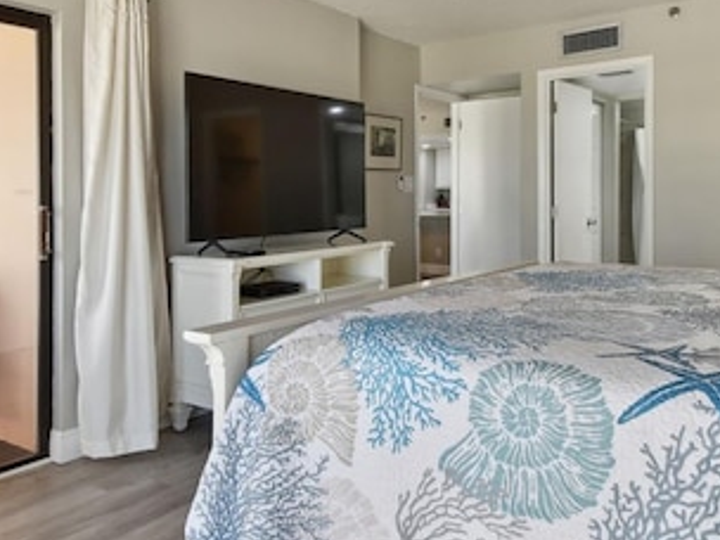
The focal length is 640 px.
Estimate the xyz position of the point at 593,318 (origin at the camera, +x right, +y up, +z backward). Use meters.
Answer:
(0.60, -0.11, -1.66)

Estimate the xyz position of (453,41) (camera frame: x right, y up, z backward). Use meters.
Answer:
(0.76, 1.86, -5.00)

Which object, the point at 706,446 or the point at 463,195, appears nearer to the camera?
the point at 706,446

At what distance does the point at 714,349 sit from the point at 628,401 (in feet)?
1.16

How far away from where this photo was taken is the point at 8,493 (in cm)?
269

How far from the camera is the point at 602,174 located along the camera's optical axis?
580 cm

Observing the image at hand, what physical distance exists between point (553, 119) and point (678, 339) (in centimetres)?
356

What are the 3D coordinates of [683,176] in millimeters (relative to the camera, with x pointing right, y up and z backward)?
(2132, 631, -4142)

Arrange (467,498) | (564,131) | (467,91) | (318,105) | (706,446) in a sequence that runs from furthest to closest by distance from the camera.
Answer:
(467,91), (564,131), (318,105), (467,498), (706,446)

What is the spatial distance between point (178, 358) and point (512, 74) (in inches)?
128

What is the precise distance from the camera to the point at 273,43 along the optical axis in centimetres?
379

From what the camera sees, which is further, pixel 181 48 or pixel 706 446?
pixel 181 48

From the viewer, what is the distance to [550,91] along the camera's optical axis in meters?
4.62

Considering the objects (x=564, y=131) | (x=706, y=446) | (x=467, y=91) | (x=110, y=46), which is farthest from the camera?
(x=467, y=91)

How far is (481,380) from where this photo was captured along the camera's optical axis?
1.30 meters

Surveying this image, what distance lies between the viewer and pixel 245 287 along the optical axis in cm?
354

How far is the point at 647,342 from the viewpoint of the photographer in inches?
55.8

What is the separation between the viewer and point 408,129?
202 inches

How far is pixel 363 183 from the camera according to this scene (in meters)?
4.22

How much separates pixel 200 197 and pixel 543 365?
2.30 metres

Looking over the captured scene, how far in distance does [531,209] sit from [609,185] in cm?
149

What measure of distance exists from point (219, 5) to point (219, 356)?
2.52m

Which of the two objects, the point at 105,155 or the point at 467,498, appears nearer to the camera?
the point at 467,498
